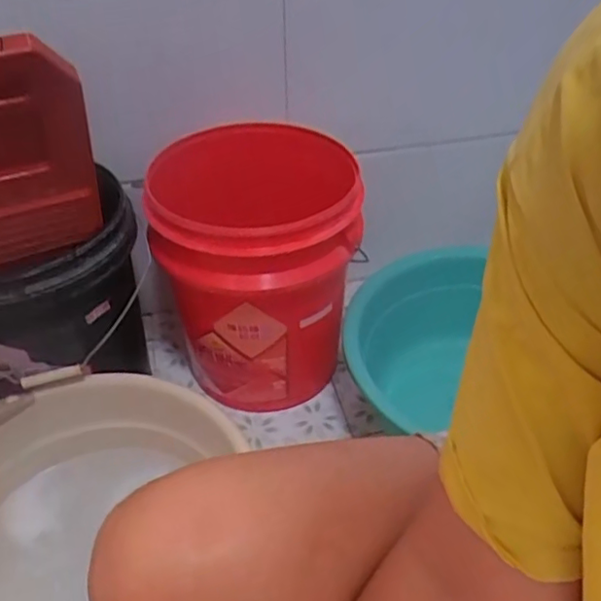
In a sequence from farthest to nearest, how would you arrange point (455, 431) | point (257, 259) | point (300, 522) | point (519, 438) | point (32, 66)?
point (257, 259), point (32, 66), point (300, 522), point (455, 431), point (519, 438)

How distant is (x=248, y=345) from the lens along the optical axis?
0.897 metres

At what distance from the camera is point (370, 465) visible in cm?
38.4

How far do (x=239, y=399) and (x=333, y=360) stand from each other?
0.179m

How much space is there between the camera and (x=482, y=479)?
275mm

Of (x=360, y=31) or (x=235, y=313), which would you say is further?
(x=360, y=31)

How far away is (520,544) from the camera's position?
273mm

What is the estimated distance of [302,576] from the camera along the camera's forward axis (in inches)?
13.30

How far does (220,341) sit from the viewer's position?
0.907 metres

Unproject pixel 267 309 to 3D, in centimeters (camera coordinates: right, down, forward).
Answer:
(-4.5, 1.3, 84.1)

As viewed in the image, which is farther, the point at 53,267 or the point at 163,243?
the point at 163,243

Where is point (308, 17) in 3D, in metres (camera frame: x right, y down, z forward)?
(0.012, -0.417, 0.892)

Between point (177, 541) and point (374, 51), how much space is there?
37.36 inches

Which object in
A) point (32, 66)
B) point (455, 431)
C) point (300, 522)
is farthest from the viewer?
point (32, 66)

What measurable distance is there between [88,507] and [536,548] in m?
0.703

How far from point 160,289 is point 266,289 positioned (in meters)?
0.410

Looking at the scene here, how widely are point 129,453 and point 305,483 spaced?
583mm

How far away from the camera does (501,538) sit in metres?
0.275

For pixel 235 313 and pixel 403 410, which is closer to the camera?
pixel 235 313

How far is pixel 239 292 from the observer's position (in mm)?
821

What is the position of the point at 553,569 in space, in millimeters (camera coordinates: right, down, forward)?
(115, 122, 275)

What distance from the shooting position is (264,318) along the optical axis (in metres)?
0.855

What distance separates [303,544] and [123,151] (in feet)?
2.268
